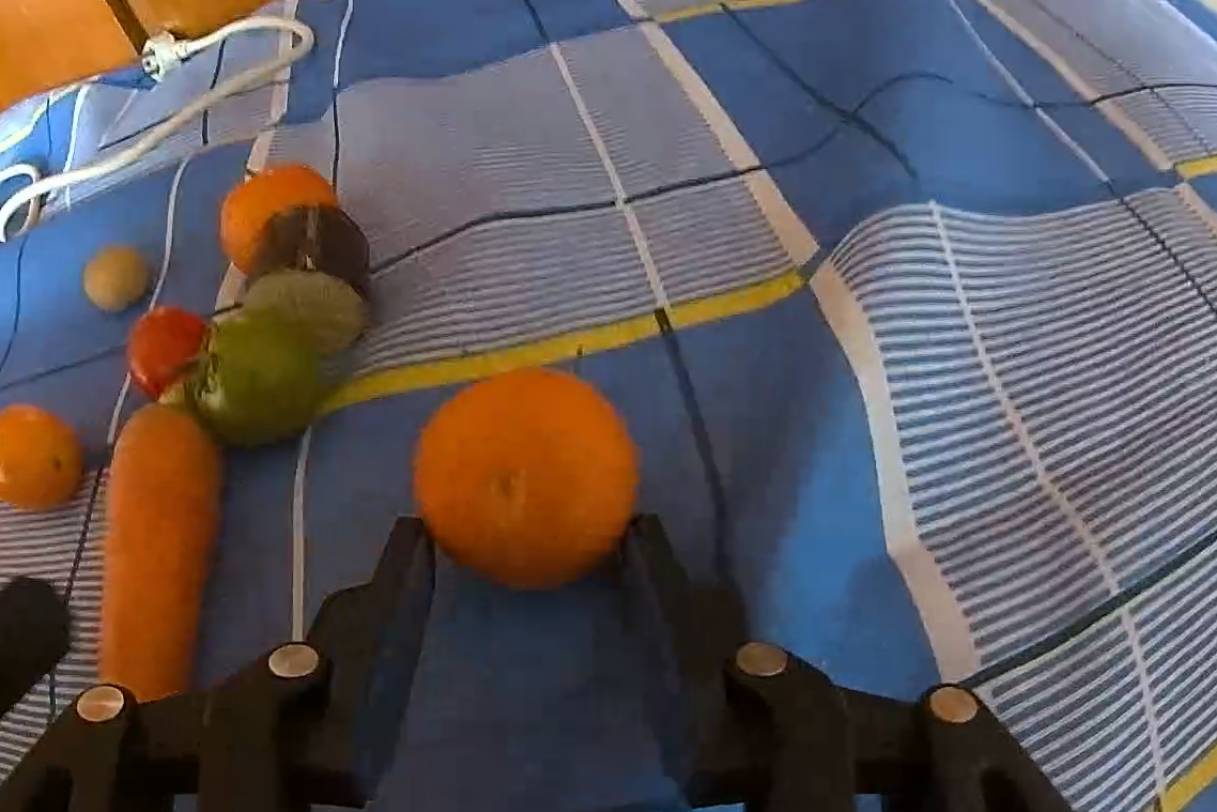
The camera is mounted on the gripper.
Input: Which one is closer up, the large orange near 527,464 or the carrot near 165,474?
Output: the large orange
Input: Give the depth of the green tomato near 260,387 relative to the camera. I need it in inches.
Output: ~6 in
Input: Is the large orange near 527,464 small enough across to fit a 1 in opening? Reply YES or NO.
Output: NO
